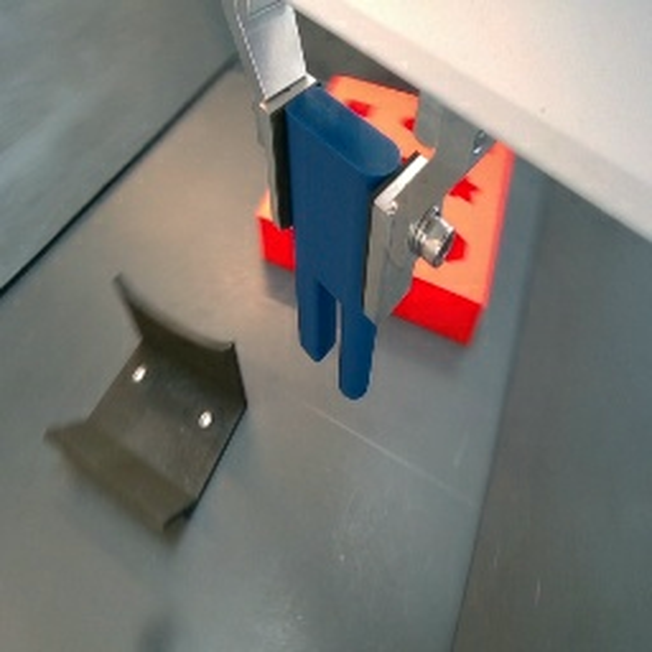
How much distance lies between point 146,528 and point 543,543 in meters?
0.293

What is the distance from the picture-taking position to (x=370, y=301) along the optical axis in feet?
0.438

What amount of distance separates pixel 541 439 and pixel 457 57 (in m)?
0.299

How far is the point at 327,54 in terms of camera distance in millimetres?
592

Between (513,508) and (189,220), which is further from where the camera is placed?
(189,220)

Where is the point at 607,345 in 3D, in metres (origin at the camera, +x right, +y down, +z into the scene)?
(0.229, 0.011, 0.311)

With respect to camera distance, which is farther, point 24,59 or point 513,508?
point 24,59

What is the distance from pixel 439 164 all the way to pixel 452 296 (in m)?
0.276

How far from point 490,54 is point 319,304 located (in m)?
0.110

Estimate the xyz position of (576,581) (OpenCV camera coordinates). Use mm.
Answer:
(156, 116, 238)

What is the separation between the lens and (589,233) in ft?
1.290

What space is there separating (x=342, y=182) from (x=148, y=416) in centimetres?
29.6

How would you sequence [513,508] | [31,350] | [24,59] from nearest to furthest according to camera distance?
[513,508]
[31,350]
[24,59]

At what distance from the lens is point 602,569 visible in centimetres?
23.3

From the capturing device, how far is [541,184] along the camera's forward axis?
0.505 m

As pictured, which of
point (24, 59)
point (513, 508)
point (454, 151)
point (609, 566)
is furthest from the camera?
point (24, 59)

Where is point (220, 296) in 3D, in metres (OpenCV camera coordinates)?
(-0.104, -0.023, 0.422)

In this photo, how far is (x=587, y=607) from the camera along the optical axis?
22.8cm

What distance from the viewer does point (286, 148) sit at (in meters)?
0.133

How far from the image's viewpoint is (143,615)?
0.286 metres

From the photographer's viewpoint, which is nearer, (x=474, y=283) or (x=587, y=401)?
(x=587, y=401)

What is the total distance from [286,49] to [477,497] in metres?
0.299

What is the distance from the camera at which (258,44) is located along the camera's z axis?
118 mm
